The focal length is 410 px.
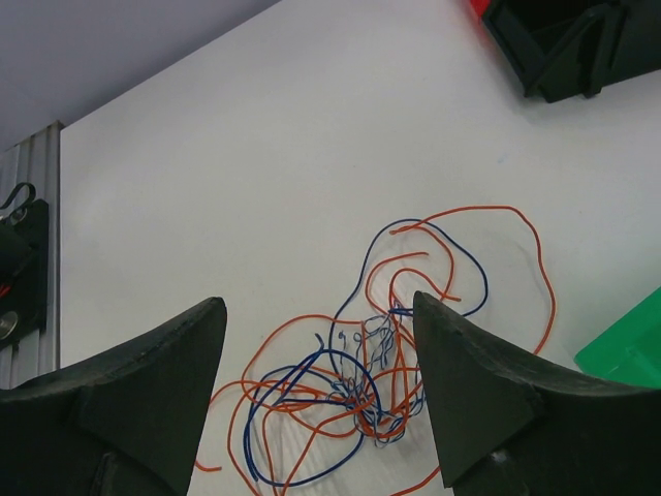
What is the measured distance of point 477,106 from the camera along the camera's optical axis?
0.371m

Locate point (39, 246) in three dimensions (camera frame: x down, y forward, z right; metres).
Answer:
(-0.005, 0.446, -0.324)

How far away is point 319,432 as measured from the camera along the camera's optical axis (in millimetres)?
257

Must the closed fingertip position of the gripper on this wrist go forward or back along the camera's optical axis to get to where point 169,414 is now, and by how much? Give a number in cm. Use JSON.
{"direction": "back", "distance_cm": 5.1}

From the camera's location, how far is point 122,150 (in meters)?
0.523

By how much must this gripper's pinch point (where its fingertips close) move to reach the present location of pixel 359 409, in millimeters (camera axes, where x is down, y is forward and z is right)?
(72, 86, 21)

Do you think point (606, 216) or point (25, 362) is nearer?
point (606, 216)

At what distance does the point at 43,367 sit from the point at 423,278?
33.8cm

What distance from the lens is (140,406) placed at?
3.30 inches

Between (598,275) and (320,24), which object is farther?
(320,24)

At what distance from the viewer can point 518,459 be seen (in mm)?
66

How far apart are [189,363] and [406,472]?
0.173 meters

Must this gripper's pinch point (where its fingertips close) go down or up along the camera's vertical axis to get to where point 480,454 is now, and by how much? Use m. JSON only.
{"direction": "down", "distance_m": 0.022}

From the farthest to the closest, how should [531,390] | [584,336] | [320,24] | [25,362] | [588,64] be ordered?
[320,24], [25,362], [588,64], [584,336], [531,390]

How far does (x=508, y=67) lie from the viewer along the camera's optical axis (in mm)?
387

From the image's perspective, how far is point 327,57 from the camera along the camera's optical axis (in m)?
0.492

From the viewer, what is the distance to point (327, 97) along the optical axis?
447mm

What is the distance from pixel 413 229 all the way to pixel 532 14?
0.251 m

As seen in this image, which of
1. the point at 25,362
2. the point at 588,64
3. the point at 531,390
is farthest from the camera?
the point at 25,362

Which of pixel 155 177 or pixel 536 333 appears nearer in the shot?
pixel 536 333

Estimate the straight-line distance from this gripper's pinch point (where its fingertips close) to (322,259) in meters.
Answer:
0.182

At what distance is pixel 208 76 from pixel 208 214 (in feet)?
0.852

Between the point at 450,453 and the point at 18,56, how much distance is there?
72.5 centimetres

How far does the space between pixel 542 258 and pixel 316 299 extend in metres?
0.162

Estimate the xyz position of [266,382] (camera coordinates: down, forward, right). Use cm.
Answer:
(9.3, 28.6, -4.6)

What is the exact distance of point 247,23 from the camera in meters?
0.615

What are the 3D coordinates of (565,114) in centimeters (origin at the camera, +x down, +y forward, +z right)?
(-11.4, 33.7, 19.4)
